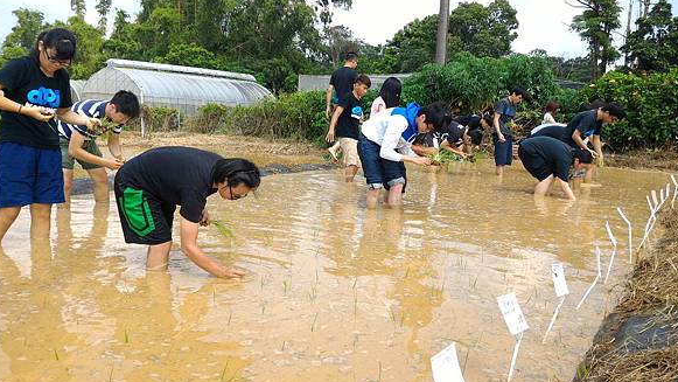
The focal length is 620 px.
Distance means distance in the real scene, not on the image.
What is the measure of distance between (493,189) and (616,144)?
8.33 m

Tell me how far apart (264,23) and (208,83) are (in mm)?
8502

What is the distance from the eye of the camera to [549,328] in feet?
9.73

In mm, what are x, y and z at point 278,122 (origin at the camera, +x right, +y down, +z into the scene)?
(-1671, -1896, 17033)

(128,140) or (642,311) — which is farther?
(128,140)

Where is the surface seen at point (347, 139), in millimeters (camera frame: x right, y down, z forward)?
(110, -694, 8353)

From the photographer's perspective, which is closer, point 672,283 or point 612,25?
point 672,283

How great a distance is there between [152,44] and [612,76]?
27.6 metres

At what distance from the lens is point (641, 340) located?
9.15ft

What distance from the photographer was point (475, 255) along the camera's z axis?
480 centimetres

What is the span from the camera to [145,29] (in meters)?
35.6

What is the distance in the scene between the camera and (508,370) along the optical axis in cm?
268

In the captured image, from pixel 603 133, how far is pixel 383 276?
13.2 meters

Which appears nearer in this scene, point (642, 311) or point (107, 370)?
point (107, 370)

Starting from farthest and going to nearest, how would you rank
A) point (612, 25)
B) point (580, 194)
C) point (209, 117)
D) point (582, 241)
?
point (612, 25) > point (209, 117) > point (580, 194) > point (582, 241)

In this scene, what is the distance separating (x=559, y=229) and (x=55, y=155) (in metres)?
4.57

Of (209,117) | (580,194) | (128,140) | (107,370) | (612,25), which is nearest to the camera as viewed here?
(107,370)

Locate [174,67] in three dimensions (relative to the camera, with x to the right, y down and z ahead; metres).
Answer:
(-6.59, -4.96, 24.81)

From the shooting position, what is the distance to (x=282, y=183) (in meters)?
8.60

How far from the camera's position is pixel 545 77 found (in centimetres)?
1610

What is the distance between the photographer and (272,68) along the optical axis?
32010mm

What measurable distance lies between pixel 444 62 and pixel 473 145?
4.19 metres

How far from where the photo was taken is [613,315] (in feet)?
11.1
